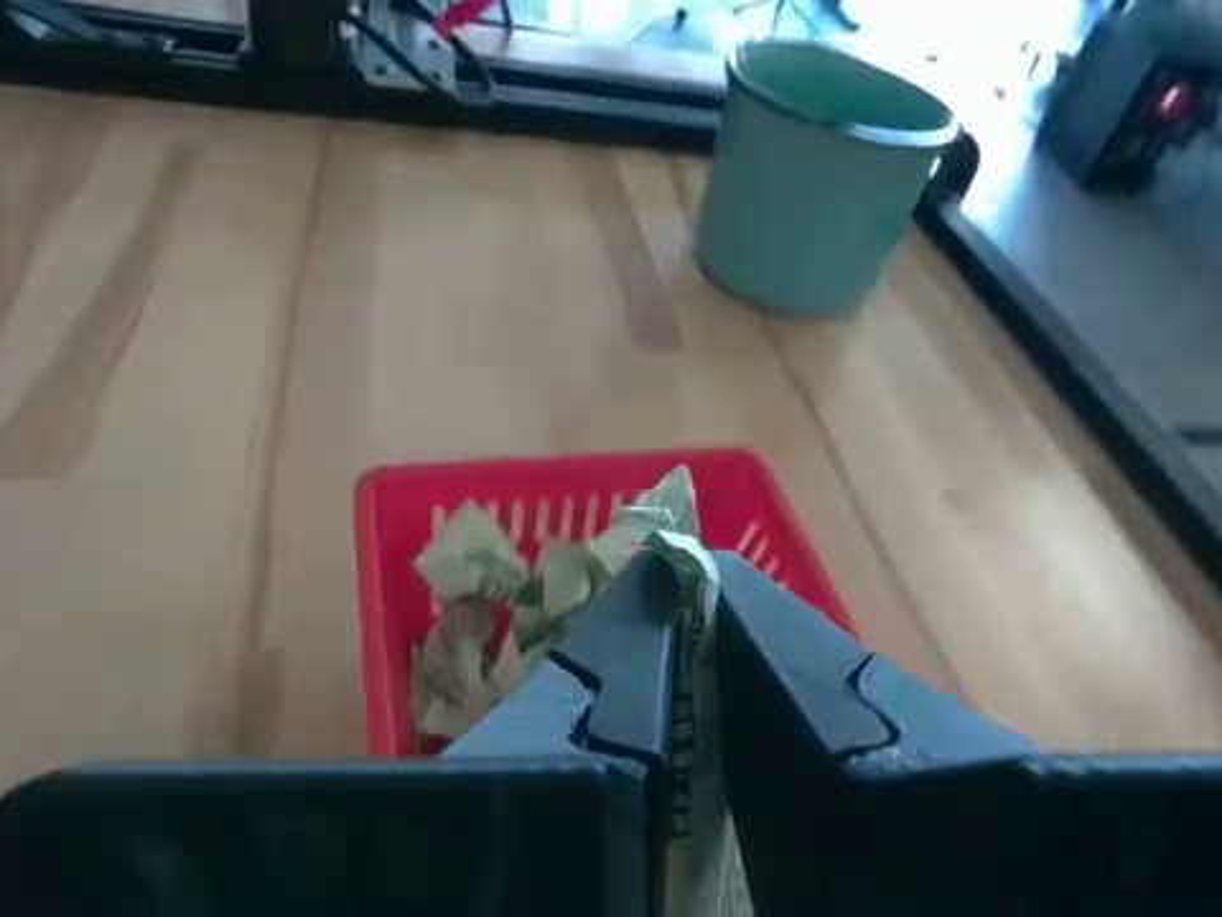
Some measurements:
Q1. In the real world, how wide is the teal cup at (828, 174)? Tell me briefly.
A1. roughly 0.102 m

Q2. distance camera the red basket at (390, 520)
Tell me briefly.
A2. Depth: 0.208 m.

